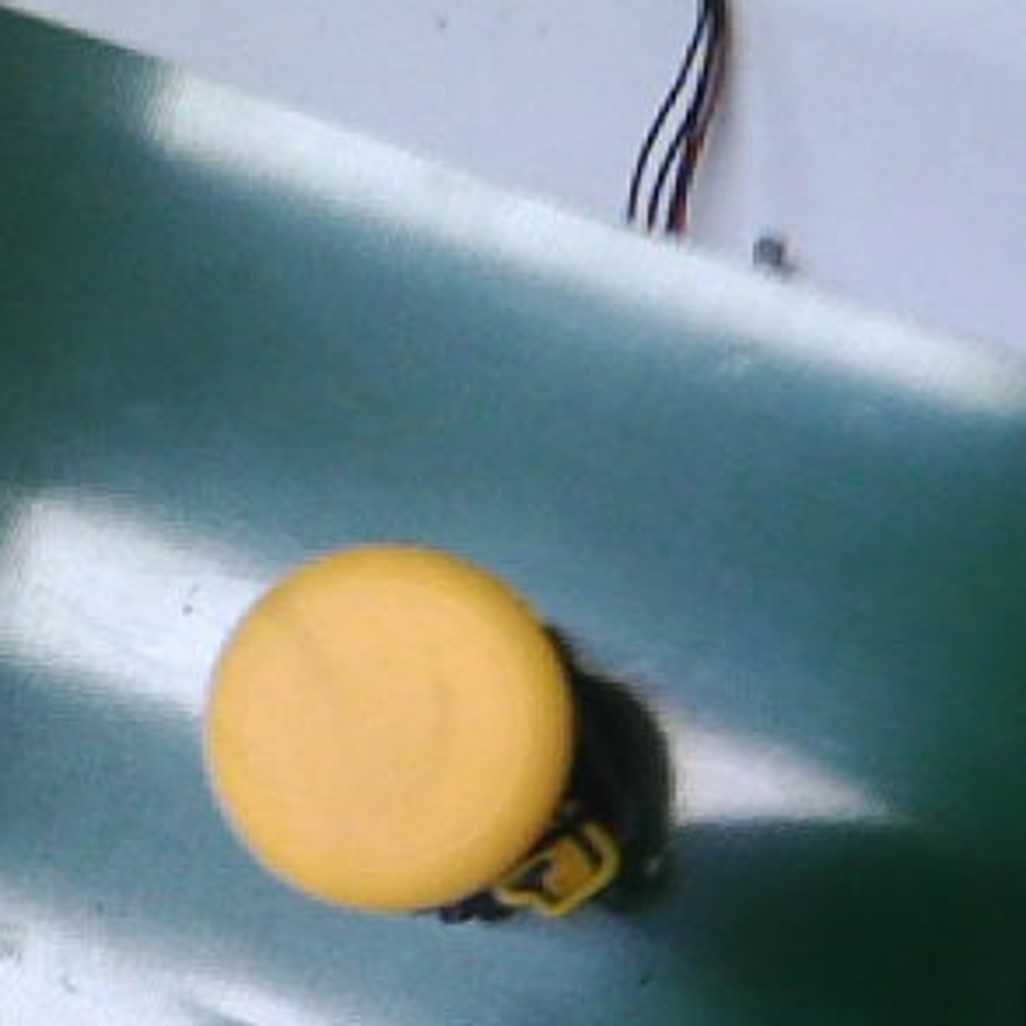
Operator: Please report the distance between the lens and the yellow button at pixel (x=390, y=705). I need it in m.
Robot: Approx. 0.121 m.
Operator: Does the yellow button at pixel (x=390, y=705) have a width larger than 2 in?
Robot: Nope.
